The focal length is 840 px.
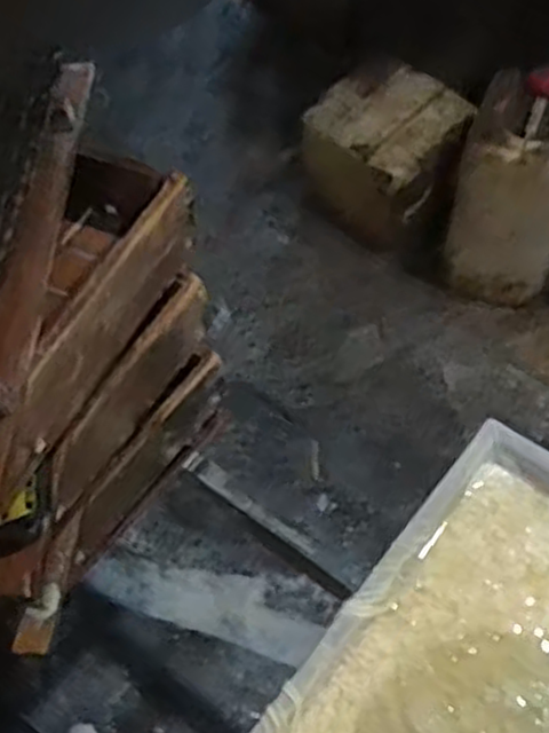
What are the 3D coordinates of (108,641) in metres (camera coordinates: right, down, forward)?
(-0.285, 0.471, 1.411)

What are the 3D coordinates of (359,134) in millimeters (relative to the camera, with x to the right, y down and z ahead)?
(187, -502, 1907)

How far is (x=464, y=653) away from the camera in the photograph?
0.654 meters

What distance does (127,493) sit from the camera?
3.140 ft

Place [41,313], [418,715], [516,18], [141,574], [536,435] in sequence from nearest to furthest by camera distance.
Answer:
[418,715], [41,313], [141,574], [536,435], [516,18]

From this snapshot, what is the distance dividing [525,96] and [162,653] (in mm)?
1234

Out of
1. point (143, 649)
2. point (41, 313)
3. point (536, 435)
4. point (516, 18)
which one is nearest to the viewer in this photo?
point (41, 313)

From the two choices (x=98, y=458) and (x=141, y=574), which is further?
(x=141, y=574)

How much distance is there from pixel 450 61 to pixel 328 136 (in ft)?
1.057

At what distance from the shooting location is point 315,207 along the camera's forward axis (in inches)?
76.67

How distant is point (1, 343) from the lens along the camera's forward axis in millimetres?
681

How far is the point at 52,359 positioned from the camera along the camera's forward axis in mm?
693

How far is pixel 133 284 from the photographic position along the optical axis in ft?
2.549

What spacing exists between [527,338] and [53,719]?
47.55 inches

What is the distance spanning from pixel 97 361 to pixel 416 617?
1.188 feet

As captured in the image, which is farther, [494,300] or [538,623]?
[494,300]

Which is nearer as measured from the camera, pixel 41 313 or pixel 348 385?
pixel 41 313

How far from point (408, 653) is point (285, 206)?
1453 millimetres

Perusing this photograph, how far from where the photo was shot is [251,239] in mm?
1977

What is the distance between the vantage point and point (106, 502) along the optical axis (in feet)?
3.016

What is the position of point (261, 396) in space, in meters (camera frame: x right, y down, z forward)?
(-0.028, 0.067, 1.795)

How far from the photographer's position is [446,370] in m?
1.832

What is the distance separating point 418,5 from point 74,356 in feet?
4.764
